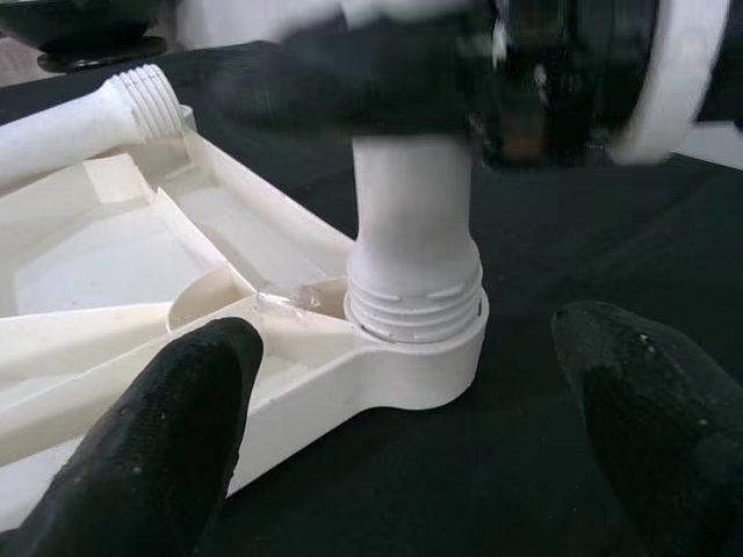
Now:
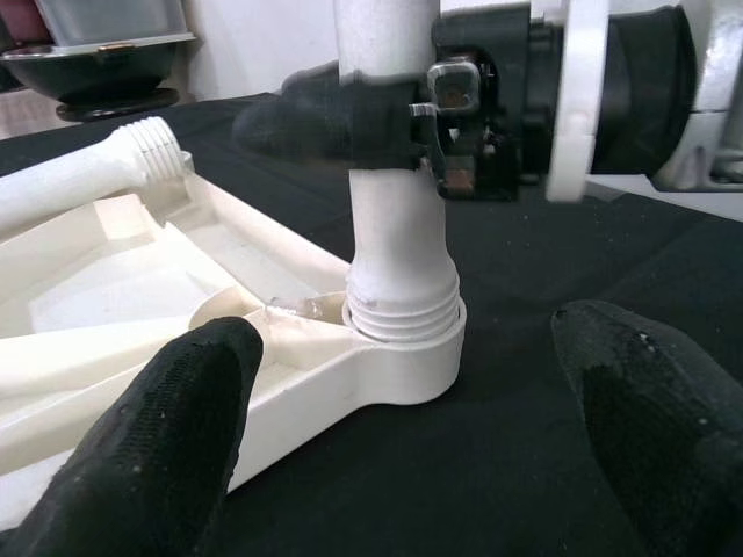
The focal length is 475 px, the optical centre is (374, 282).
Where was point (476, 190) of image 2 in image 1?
moved
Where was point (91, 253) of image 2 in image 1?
[83, 216]
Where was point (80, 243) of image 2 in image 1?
[71, 205]
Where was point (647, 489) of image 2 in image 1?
on the gripper
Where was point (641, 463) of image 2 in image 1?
on the gripper
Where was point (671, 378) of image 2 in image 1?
on the gripper
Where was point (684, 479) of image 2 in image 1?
on the gripper
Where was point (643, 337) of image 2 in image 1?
on the gripper
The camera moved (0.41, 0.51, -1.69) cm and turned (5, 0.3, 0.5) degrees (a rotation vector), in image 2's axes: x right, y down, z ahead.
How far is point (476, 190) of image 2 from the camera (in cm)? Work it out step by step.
In image 1: it moved, so can't triangulate
Depth by eye ≈ 14.0 cm
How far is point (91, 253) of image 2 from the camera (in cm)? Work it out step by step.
In image 1: (83, 216)
Lens distortion: small
With the camera's turn undone = (83, 216) rotated by (-5, -0.3, -0.5) degrees = (82, 260)
Disparity in x = 82 - 91 = -9 px, too small to triangulate
Depth by eye ≈ 31.9 cm
